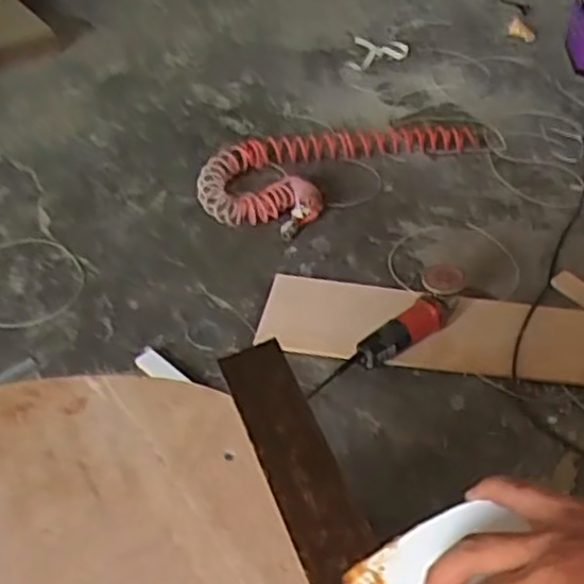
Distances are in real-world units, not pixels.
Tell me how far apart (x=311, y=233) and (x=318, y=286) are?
0.177 metres

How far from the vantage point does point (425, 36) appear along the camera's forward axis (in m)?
2.459

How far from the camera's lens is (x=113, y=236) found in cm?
174.6

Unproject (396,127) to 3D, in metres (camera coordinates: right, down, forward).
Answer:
(0.287, -0.442, 2.031)

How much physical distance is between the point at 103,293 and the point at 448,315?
2.368ft

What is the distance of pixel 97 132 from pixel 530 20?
1.518 meters

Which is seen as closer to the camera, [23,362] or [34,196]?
[23,362]

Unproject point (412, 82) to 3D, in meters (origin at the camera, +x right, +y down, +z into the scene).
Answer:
(0.359, -0.614, 2.210)

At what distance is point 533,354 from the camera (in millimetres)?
1419

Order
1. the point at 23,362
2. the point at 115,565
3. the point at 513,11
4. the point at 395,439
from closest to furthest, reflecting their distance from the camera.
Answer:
the point at 115,565
the point at 395,439
the point at 23,362
the point at 513,11

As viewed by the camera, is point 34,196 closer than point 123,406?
No

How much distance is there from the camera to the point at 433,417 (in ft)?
4.436

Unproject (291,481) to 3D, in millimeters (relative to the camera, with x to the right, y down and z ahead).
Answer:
(0, 118, 454)

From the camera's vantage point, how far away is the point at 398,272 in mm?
1677

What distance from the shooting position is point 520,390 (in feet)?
4.494

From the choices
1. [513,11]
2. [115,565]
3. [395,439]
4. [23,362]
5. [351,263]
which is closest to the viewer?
[115,565]

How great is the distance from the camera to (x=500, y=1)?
2.614 meters

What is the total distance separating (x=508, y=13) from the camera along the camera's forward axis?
255.3 centimetres

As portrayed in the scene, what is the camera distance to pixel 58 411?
503 millimetres

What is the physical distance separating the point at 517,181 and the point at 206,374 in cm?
94.6

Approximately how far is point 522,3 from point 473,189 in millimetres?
1187

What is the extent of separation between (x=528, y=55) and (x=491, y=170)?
734 mm

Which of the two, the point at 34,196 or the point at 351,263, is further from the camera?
the point at 34,196
